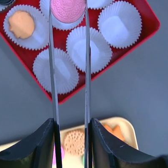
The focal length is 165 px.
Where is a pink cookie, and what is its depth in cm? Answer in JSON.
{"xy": [68, 9], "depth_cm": 27.5}
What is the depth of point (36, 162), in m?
0.08
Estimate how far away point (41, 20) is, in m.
0.28
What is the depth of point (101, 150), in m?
0.09
